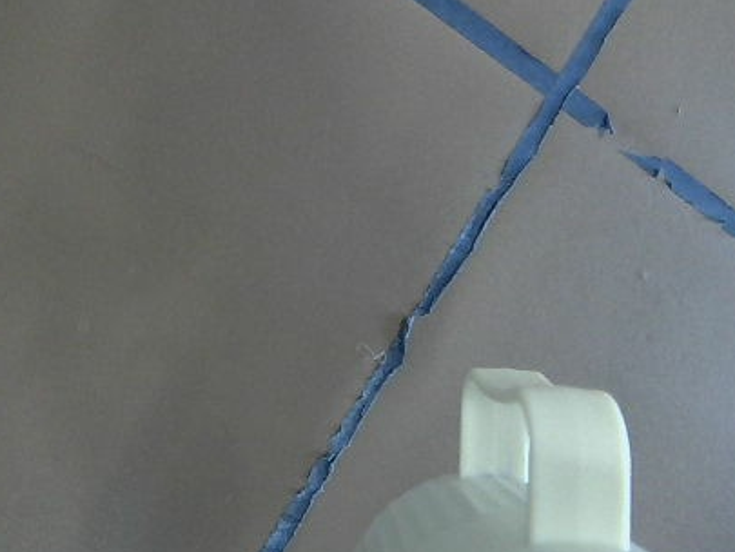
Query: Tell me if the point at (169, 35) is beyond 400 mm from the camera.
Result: Nope
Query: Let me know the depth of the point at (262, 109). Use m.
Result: 0.301 m
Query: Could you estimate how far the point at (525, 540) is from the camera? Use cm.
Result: 16.7 cm
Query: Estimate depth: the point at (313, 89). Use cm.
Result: 30.5 cm
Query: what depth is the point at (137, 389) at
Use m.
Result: 0.311 m
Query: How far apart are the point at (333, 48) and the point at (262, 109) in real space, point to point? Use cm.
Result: 3.4 cm
